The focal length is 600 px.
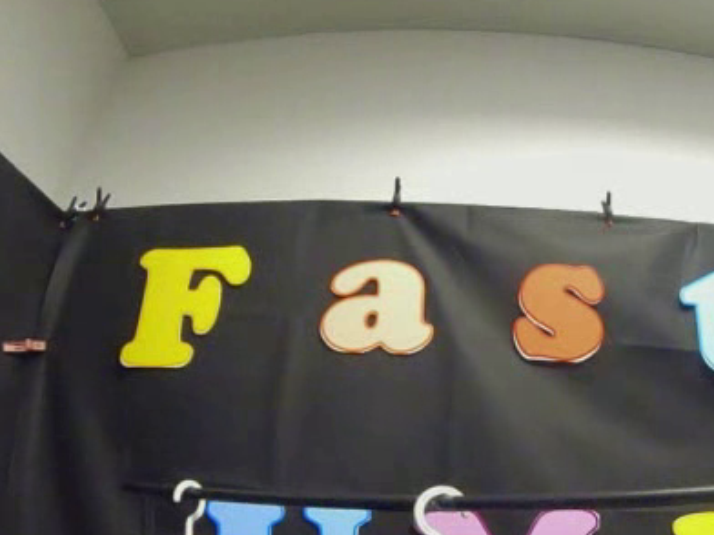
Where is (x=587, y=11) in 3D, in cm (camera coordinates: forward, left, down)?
(206.4, -83.1, -124.1)

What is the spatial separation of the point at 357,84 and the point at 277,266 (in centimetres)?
114.3

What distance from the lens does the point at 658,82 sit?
205.0 cm

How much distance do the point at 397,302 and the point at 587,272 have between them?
0.419 m

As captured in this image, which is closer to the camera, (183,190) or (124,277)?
(124,277)

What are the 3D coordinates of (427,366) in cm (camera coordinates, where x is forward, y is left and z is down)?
(110.3, -13.3, 21.6)

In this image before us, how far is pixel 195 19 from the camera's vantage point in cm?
221.4

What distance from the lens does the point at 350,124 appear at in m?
1.978

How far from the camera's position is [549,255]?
48.48 inches

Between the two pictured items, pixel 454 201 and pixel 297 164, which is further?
pixel 297 164

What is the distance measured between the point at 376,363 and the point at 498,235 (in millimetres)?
429

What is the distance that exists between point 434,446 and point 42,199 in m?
1.150

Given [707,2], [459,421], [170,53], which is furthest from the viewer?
[170,53]

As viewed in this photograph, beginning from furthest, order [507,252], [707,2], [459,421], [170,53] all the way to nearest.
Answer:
[170,53], [707,2], [507,252], [459,421]

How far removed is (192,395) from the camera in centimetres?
111.3

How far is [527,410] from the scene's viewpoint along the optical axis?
1036 millimetres

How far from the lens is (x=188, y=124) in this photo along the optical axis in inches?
81.44

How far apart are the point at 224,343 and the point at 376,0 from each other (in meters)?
1.709

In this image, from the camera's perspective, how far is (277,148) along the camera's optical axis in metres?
1.949

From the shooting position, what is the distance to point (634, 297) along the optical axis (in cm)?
115.9

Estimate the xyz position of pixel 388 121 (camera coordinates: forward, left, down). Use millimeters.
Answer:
(1975, -85, -577)

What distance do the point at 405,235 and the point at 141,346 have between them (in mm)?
632

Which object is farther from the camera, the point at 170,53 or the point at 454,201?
the point at 170,53
